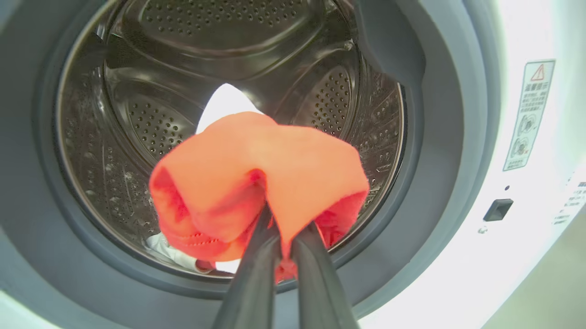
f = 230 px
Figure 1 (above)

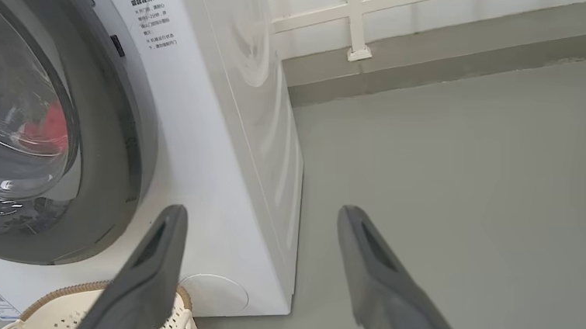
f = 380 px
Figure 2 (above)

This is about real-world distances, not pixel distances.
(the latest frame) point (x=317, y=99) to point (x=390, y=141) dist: 31 cm
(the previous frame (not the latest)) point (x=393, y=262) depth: 20 cm
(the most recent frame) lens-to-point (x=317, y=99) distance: 113 cm
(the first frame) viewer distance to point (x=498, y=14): 9 cm
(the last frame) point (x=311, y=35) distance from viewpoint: 121 cm
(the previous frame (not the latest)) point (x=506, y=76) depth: 10 cm
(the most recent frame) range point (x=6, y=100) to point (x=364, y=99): 85 cm
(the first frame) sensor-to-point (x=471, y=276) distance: 19 cm
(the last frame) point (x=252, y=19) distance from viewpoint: 54 cm
